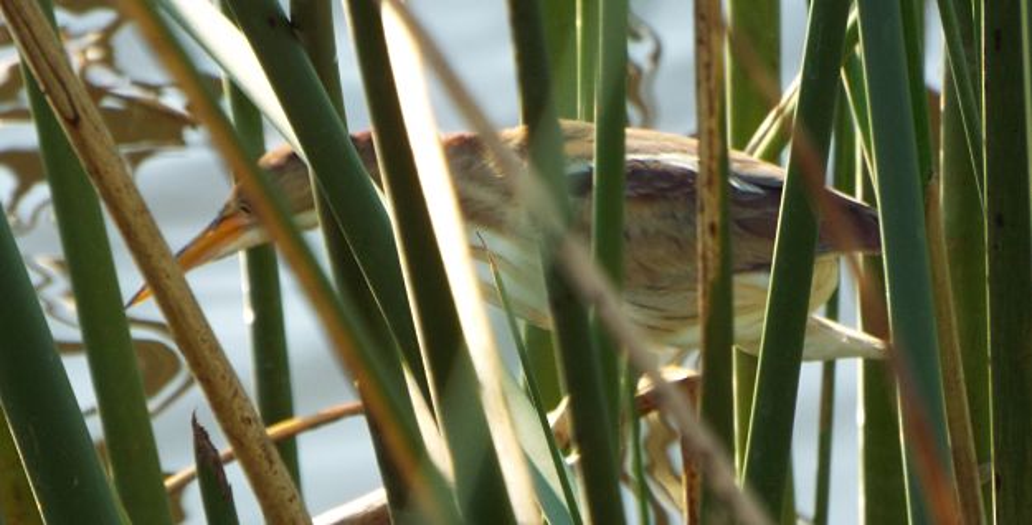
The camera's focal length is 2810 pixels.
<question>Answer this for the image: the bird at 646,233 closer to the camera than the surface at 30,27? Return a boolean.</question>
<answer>False</answer>
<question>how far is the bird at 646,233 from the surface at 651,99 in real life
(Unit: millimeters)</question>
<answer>Roughly 253mm</answer>
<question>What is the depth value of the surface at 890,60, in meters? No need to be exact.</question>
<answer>Roughly 0.64m</answer>
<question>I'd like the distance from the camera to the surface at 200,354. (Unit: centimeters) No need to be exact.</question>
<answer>Roughly 62cm</answer>
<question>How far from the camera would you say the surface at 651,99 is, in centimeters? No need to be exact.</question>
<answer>Roughly 134cm</answer>
